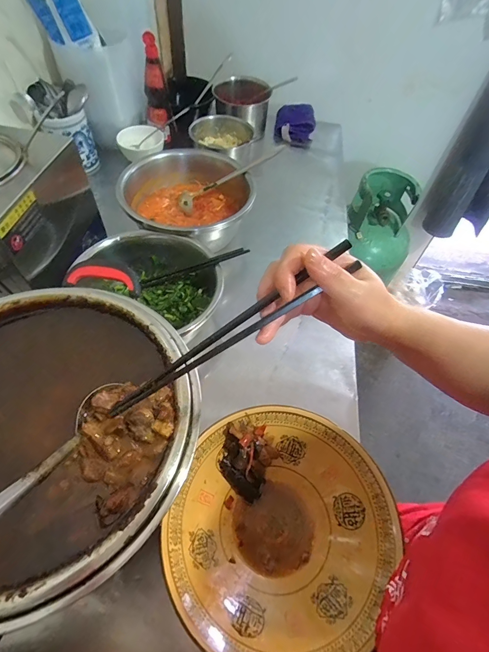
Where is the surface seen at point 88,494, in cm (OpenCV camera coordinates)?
(-12.9, 14.0, 28.1)

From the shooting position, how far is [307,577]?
0.370 meters

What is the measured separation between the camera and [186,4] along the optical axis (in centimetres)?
120.4

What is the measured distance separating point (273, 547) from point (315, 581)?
53mm

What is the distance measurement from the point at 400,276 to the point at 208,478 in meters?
1.320

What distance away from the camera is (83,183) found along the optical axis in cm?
54.3

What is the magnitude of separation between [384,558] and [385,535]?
2.1cm

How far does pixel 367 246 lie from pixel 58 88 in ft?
2.979

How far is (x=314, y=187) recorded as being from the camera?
2.599 ft

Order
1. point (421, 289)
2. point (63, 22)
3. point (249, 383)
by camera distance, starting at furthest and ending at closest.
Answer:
point (421, 289), point (63, 22), point (249, 383)

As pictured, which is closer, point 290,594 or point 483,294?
point 290,594

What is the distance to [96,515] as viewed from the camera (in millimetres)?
275

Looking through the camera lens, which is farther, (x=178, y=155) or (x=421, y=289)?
(x=421, y=289)

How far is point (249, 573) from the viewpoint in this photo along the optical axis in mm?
372

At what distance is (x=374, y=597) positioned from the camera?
33.1cm

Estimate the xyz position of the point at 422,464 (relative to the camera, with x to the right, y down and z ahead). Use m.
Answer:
(0.617, 0.480, 1.178)

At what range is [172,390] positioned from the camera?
12.60 inches

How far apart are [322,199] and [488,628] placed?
766mm

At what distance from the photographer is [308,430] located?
423mm

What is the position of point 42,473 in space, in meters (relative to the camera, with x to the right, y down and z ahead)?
(-0.130, 0.095, 0.219)

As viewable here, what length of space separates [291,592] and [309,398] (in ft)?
0.785

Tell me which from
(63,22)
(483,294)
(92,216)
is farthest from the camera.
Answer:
(483,294)

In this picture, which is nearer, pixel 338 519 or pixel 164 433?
pixel 164 433
